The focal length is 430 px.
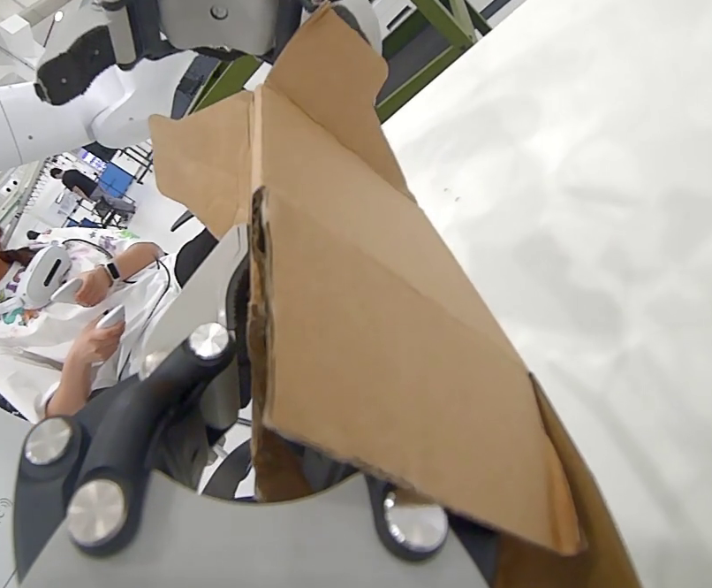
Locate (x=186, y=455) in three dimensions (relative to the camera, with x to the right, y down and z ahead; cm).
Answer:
(-3.1, 3.0, 7.9)

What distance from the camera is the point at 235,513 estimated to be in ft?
0.21

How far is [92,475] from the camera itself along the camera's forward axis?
0.206 feet

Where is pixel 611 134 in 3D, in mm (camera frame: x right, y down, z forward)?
(181, -112, 308)

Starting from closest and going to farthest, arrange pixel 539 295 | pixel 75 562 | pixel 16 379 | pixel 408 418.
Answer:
pixel 75 562 → pixel 408 418 → pixel 539 295 → pixel 16 379

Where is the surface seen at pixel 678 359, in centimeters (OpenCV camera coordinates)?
(16.3, 3.2, 24.1)

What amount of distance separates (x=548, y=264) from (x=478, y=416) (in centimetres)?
25.2

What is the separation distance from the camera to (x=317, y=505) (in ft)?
0.22

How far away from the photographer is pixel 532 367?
0.30m

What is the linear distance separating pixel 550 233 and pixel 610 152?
69 mm

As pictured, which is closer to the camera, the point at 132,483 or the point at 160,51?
the point at 132,483

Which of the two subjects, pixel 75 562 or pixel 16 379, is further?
pixel 16 379

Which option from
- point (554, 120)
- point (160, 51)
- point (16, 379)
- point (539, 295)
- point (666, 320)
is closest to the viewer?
point (160, 51)

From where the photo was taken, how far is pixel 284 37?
6.76 inches

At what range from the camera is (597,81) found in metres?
0.33

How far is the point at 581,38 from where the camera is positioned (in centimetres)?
35.8

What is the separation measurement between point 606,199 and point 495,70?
21.3 centimetres

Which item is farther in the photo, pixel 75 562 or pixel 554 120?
pixel 554 120

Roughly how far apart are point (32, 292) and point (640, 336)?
3.330ft

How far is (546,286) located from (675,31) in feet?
0.67

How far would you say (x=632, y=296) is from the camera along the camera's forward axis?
0.27 m

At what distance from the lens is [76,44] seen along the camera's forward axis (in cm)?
13.2

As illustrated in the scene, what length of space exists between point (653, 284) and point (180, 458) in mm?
272
